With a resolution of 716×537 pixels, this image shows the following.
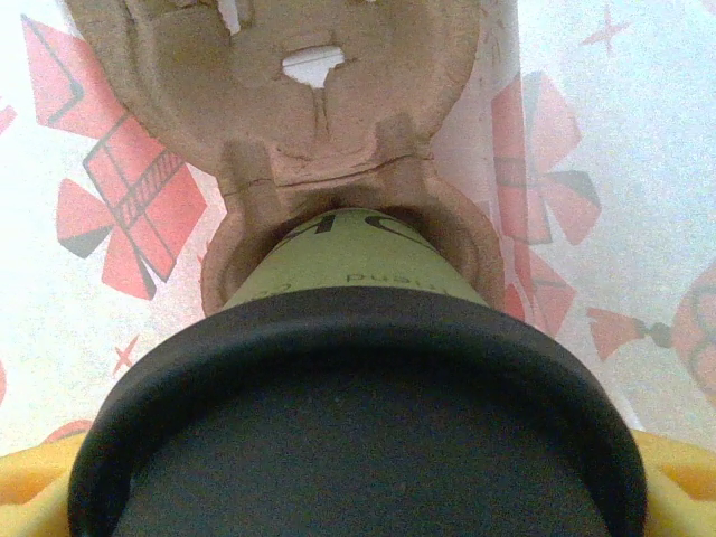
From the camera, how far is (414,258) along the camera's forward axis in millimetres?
98

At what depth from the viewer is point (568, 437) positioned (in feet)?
0.234

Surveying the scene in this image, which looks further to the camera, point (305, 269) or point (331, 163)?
point (331, 163)

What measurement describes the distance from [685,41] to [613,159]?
0.144ft

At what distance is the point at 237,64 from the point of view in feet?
0.484

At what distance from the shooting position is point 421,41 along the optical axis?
14.0 cm

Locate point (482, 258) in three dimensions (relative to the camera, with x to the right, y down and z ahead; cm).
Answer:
(4.3, -0.5, 15.2)

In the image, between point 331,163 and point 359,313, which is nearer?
point 359,313

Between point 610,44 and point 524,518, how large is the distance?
6.56 inches

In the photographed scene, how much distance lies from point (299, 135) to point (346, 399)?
0.364ft

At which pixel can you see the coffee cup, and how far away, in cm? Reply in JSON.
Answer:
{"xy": [352, 263], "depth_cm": 8.9}

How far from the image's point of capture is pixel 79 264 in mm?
163

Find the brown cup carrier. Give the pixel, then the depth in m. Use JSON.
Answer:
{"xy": [326, 101], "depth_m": 0.148}

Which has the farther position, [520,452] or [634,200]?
[634,200]

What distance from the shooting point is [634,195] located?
176 mm

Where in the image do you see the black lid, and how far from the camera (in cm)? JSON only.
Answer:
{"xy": [358, 415], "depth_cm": 5.9}

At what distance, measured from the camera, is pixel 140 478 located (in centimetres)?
6.4

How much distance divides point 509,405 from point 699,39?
167mm

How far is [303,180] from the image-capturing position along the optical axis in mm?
149

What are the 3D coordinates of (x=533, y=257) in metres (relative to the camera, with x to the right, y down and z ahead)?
(0.075, -0.007, 0.188)
